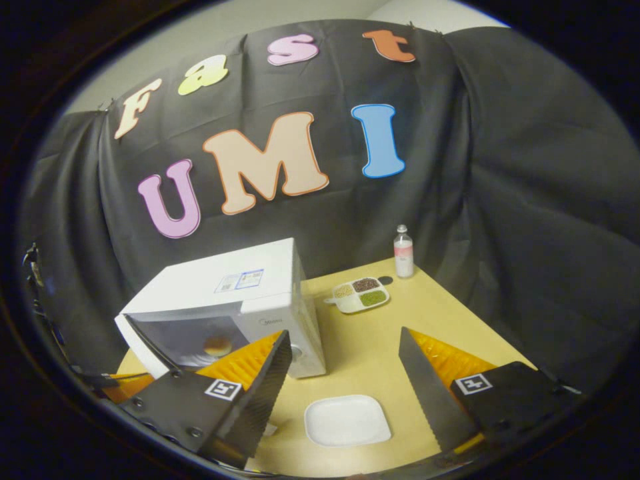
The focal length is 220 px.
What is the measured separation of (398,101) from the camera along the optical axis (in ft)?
1.836

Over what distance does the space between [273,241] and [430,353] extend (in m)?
0.669

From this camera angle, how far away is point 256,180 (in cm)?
62.9

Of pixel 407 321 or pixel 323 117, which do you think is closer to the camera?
pixel 407 321

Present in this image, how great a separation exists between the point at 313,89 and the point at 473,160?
671mm

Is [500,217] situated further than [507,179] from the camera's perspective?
Yes

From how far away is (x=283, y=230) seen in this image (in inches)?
27.82

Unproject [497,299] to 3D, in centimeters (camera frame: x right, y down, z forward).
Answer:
(78.6, 29.9, 67.0)

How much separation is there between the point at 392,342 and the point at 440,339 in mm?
114

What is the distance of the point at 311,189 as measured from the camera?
2.172 feet

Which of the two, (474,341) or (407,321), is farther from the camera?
(407,321)

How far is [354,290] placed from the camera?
646 millimetres

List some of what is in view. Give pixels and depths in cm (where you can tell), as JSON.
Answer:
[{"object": "round bun", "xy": [217, 345], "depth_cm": 40.8}, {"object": "small bottle", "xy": [403, 251], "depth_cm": 61.3}, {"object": "empty white plate", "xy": [347, 420]}, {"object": "door", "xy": [137, 337]}, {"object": "microwave", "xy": [227, 287], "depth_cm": 34.7}, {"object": "table", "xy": [381, 333], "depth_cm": 45.3}]

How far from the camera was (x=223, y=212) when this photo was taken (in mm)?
661

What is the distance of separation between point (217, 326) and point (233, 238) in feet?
1.292

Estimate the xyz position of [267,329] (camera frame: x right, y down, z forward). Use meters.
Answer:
(-0.083, 0.153, 0.291)

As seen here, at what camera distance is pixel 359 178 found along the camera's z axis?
667mm

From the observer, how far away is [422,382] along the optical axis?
0.253 feet
